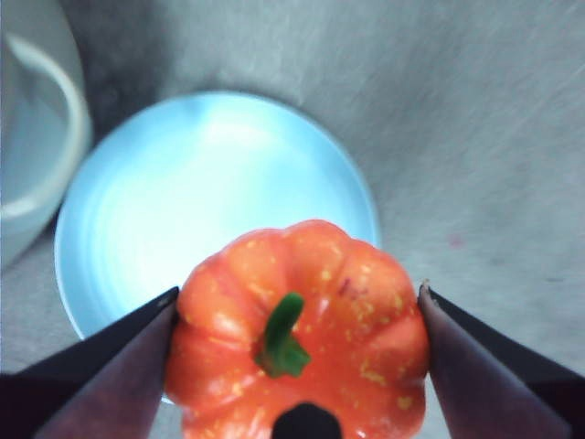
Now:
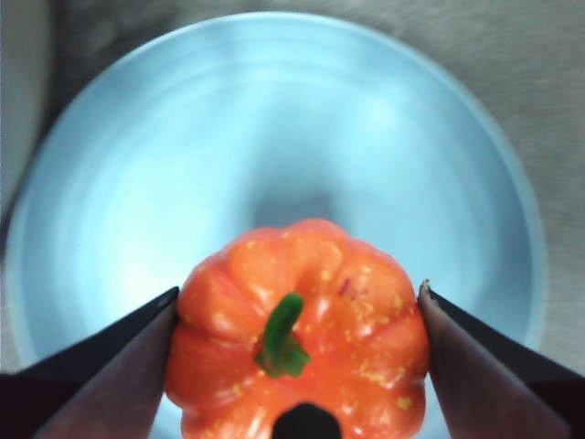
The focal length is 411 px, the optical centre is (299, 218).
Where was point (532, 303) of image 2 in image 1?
hidden
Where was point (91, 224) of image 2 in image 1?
[105, 221]
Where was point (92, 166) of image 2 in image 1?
[108, 184]
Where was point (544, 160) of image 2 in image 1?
[388, 179]
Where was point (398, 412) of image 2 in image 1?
moved
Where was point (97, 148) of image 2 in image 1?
[112, 173]
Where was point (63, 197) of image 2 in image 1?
[89, 203]
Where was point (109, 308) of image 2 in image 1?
[117, 276]
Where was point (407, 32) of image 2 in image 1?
[305, 103]
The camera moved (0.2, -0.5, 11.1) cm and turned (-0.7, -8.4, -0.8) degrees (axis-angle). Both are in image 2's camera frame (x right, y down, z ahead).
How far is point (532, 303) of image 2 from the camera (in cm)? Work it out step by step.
Same point in image 1: hidden, so can't triangulate
Estimated depth ≈ 16.5 cm
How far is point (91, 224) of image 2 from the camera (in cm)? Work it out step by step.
Same point in image 1: (105, 221)
Lens distortion: small
Without the rotation = (105, 221) rotated by (0.7, 8.4, 0.8) degrees = (174, 214)
Shift in x = 174 − 91 = 83 px
Pixels from centre = 174 − 299 = -125 px
Depth = (focal length × move right − pixels from centre × move ahead) ÷ shift = (411 × 0.2 − (-125) × 11.1) ÷ 83 = (82.2 − (-1387.5)) ÷ 83 = 1469.7 ÷ 83 = 17.7 cm
